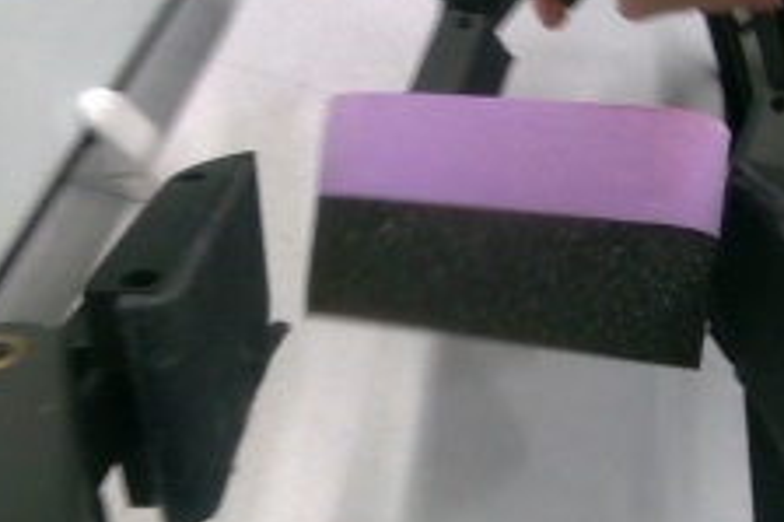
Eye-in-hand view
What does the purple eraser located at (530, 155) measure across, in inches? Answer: 0.6 in
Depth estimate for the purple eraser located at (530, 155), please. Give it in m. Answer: 0.099 m
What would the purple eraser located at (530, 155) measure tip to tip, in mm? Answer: 53 mm
